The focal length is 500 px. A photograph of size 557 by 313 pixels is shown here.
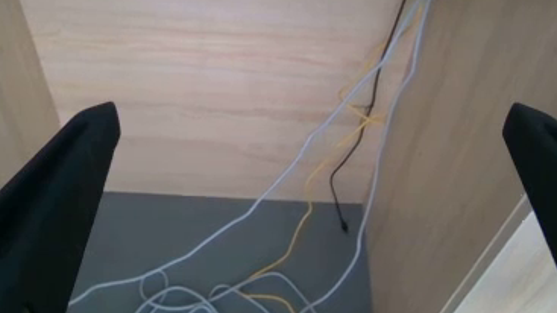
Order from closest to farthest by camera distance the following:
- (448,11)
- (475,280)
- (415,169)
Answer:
(475,280), (448,11), (415,169)

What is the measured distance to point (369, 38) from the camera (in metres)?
1.00

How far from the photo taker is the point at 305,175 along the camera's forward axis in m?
1.30

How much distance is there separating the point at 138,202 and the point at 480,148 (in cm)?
92.1

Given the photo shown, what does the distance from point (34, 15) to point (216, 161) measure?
1.718ft

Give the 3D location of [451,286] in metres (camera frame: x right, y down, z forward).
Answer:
(0.256, 0.193, 0.772)

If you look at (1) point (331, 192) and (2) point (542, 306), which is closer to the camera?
(2) point (542, 306)

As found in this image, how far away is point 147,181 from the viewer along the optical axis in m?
1.35

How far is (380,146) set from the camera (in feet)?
3.93

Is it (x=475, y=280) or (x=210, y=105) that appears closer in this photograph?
(x=475, y=280)

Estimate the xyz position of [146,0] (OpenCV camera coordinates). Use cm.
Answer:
(-24.7, -29.0, 94.9)

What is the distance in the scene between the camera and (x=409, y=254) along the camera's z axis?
0.97 metres

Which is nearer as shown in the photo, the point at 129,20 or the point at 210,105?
the point at 129,20

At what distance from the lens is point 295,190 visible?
4.410 ft

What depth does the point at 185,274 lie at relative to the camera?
4.061ft

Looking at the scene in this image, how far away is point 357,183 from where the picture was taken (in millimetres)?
1306

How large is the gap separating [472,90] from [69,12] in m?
0.74

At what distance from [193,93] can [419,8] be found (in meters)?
0.50

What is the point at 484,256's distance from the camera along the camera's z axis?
0.67 meters

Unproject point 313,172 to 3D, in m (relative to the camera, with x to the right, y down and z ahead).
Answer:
(0.086, 0.041, 1.290)

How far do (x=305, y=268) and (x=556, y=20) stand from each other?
34.14 inches

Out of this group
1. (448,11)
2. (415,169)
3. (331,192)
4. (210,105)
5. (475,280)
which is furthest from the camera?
(331,192)

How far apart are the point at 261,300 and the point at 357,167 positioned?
38.7 cm
